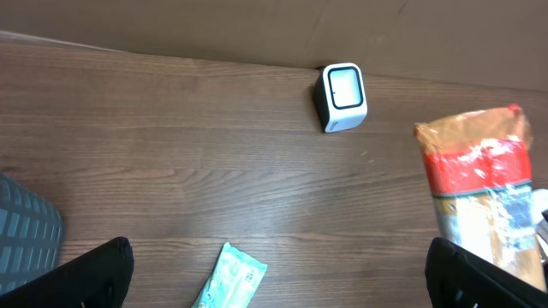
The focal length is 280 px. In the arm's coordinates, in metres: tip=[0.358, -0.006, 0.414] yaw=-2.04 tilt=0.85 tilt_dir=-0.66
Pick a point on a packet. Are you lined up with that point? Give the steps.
Packet: at (484, 197)
Spot straight below the gripper: (220, 261)
Error right in the picture ≈ 0.221 m
Error up in the picture ≈ 0.056 m
Picture right, in the arm's axes = (cos(yaw), sin(yaw)) = (cos(-2.04), sin(-2.04)) = (-0.452, -0.892)
Picture up, in the arm's axes = (-sin(yaw), cos(yaw)) = (0.892, -0.452)
Move = error right × picture right + error up × picture up = 0.221 × (-0.452, -0.892) + 0.056 × (0.892, -0.452) = (-0.050, -0.222) m
New position = tip + move = (0.358, -0.006) + (-0.050, -0.222) = (0.308, -0.228) m
Length of the move = √((-0.050)² + (-0.222)²) = 0.228 m
Lined up (within 0.02 m)? 0.228 ≥ 0.02, so no
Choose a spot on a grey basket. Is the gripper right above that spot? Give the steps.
Grey basket: at (26, 231)
Spot straight below the gripper: (220, 261)
Error right in the picture ≈ -0.239 m
Error up in the picture ≈ 0.028 m
Picture right, in the arm's axes = (cos(yaw), sin(yaw)) = (cos(-2.04), sin(-2.04)) = (-0.452, -0.892)
Picture up, in the arm's axes = (-sin(yaw), cos(yaw)) = (0.892, -0.452)
Move = error right × picture right + error up × picture up = -0.239 × (-0.452, -0.892) + 0.028 × (0.892, -0.452) = (0.133, 0.201) m
New position = tip + move = (0.358, -0.006) + (0.133, 0.201) = (0.491, 0.195) m
Length of the move = √(0.133² + 0.201²) = 0.241 m
Lined up (within 0.02 m)? 0.241 ≥ 0.02, so no
